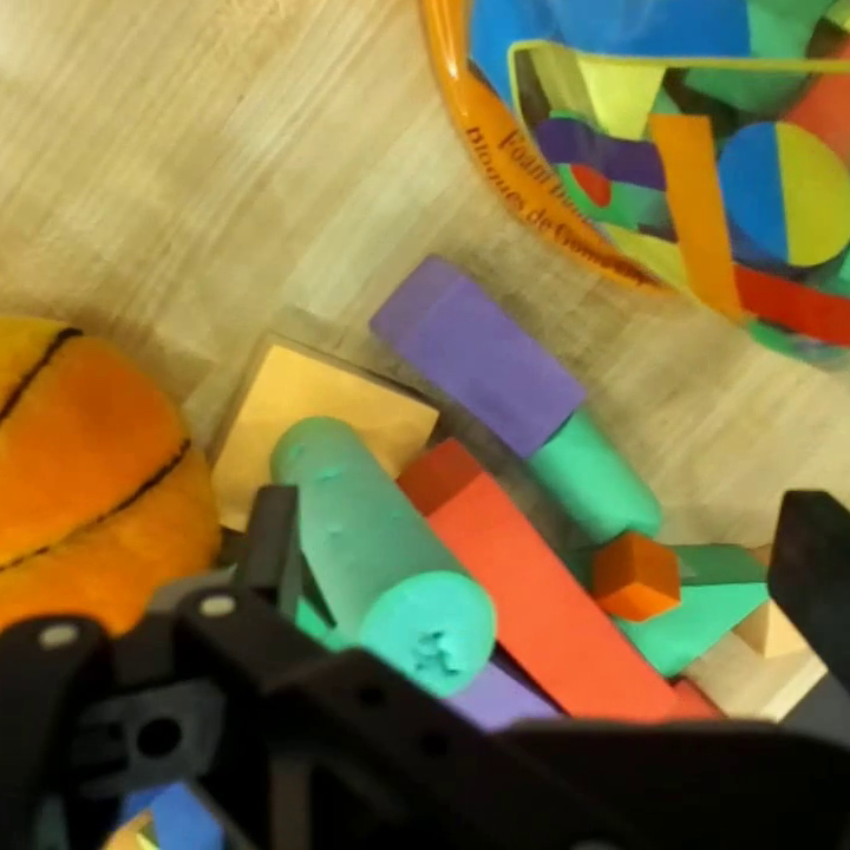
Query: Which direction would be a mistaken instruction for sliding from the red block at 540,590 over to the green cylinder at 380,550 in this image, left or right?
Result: right
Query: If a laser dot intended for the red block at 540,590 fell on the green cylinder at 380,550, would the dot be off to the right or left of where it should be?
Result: left
